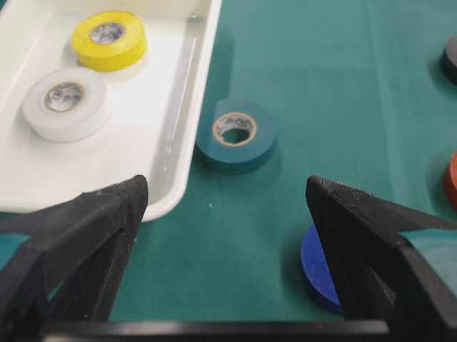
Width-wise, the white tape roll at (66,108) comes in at 0.072 metres.
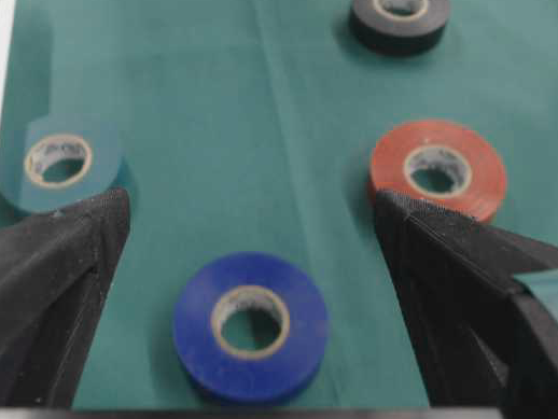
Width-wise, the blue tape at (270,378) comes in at 0.072 metres.
